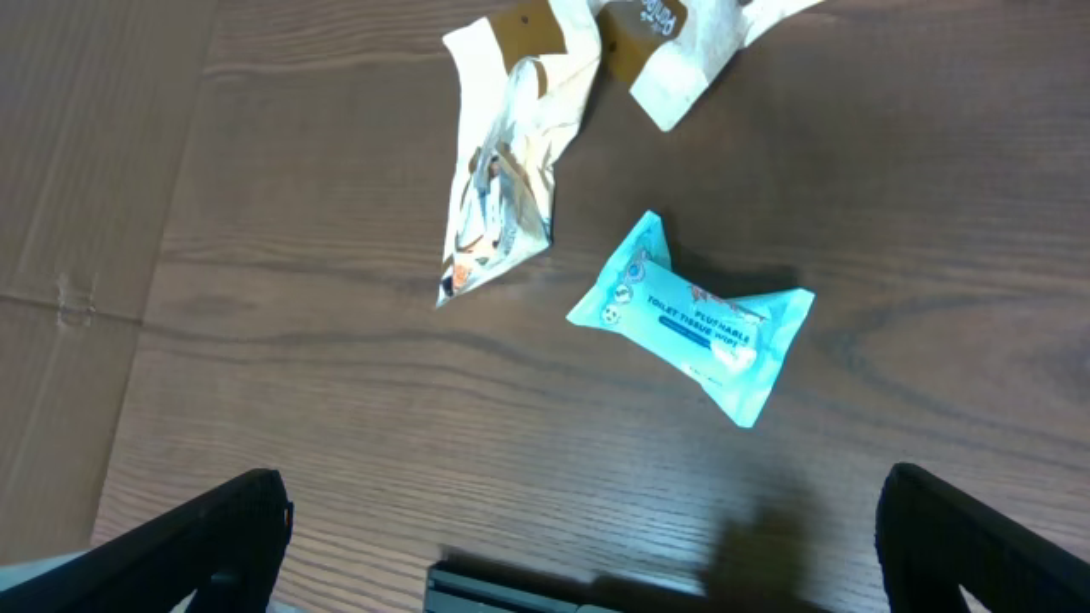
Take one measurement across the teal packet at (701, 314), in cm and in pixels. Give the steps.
True span ≈ 11.7 cm
Endpoints: (610, 257), (782, 364)
Span in pixels = sqrt((782 - 610)^2 + (364 - 257)^2) = 203 px
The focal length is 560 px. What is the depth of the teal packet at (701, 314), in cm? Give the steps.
Depth = focal length * true span / span in pixels = 560 * 11.7 / 203 = 32.3 cm
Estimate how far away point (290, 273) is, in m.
0.470
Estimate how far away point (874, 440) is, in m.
0.313
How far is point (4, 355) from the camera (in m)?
0.428
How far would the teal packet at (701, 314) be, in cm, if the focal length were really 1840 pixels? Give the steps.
Depth = focal length * true span / span in pixels = 1840 * 11.7 / 203 = 106.0 cm
